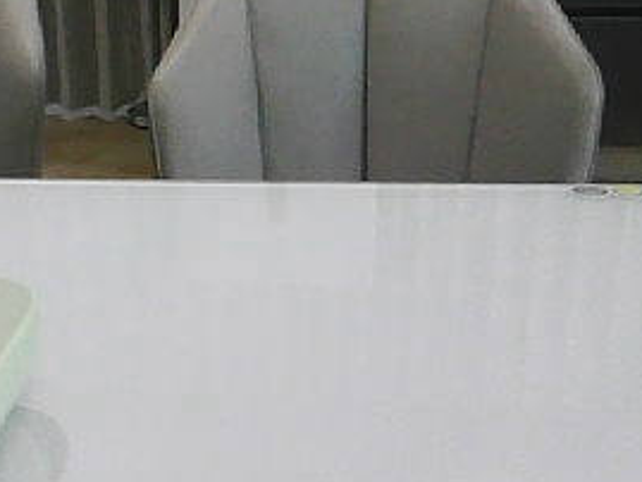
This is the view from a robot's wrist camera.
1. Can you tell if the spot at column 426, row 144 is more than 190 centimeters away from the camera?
No.
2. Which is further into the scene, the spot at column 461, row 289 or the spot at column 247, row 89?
The spot at column 247, row 89.
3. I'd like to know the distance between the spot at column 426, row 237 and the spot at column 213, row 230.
15.3 centimeters.
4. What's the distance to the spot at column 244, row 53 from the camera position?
122.8 centimeters.
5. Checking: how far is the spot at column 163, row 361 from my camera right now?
62.4 centimeters.
